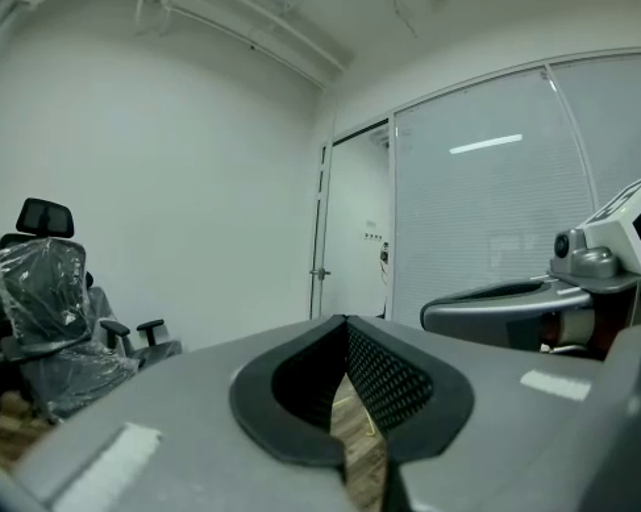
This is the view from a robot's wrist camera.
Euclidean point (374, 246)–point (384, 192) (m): 0.42
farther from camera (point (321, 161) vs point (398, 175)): point (321, 161)
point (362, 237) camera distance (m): 1.53
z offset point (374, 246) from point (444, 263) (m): 0.42
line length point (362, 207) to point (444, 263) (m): 0.78
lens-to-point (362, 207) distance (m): 1.53
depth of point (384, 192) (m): 1.37
